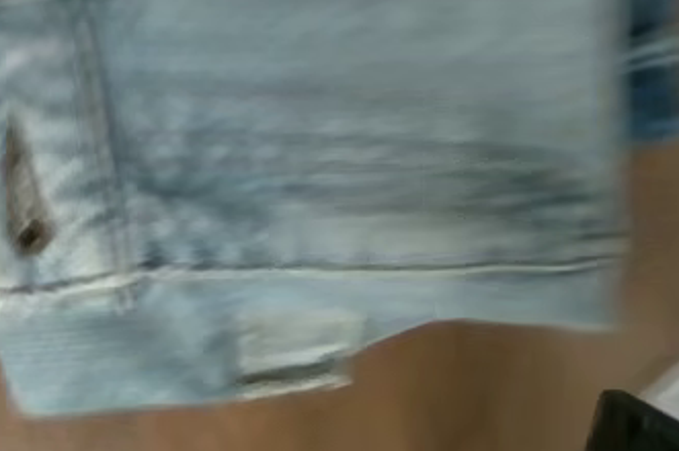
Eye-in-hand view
Along the gripper's pointing direction, would the blue garment located at (290, 119) lie beyond a 4.5 centimeters advance?
yes

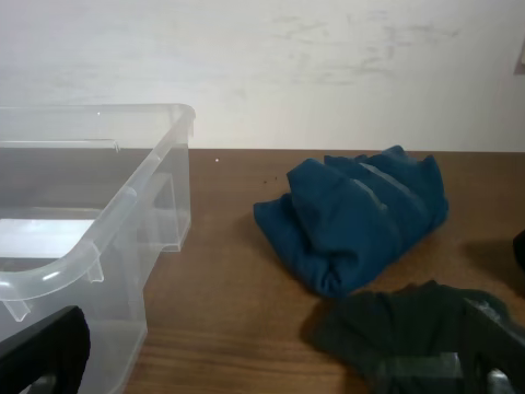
Along the gripper's pointing direction, would the black garment located at (382, 326) lie beyond a 30 centimeters advance?
no

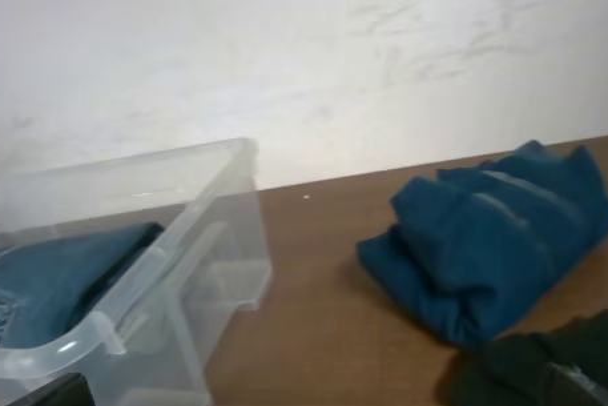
Along the gripper's pointing direction, would the blue garment located at (498, 226) lie beyond a 10 centimeters advance?
yes

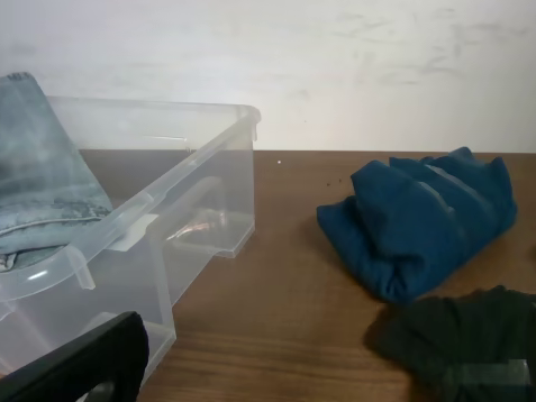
Along the gripper's pointing direction, would the blue garment located at (430, 206) lie beyond a 10 centimeters advance?
yes

